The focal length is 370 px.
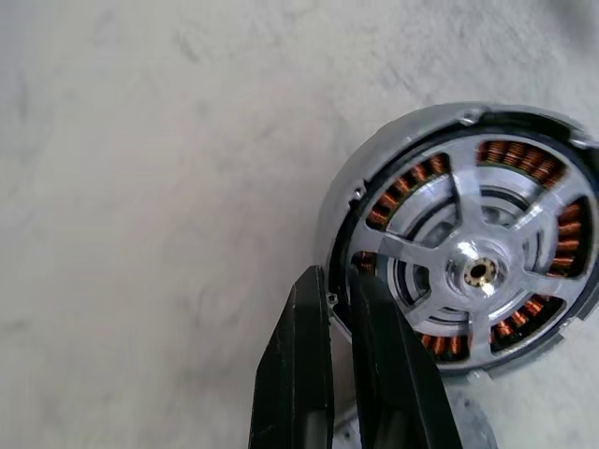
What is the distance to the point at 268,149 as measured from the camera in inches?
5.05

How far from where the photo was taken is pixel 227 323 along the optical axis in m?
0.119

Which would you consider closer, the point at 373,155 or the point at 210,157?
the point at 373,155

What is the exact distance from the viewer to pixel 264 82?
131mm

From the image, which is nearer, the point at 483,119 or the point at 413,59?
the point at 483,119

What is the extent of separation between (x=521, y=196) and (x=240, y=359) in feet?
0.309

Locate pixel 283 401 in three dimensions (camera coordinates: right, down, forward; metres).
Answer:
(-0.002, 0.030, 0.061)

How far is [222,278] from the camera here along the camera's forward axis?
0.120 m

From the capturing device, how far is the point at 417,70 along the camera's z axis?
152mm

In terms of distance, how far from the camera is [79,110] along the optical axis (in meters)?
0.113

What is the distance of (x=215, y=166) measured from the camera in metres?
0.122

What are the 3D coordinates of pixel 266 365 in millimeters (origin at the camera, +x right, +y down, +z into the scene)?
(-5, 26, 69)

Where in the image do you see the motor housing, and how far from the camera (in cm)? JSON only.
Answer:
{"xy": [463, 272], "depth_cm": 9.3}

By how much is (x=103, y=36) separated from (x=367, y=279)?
11.1 centimetres

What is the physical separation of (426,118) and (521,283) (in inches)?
2.00

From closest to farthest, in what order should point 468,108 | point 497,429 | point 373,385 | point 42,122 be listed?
point 373,385, point 468,108, point 42,122, point 497,429

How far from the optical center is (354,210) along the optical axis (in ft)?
0.306
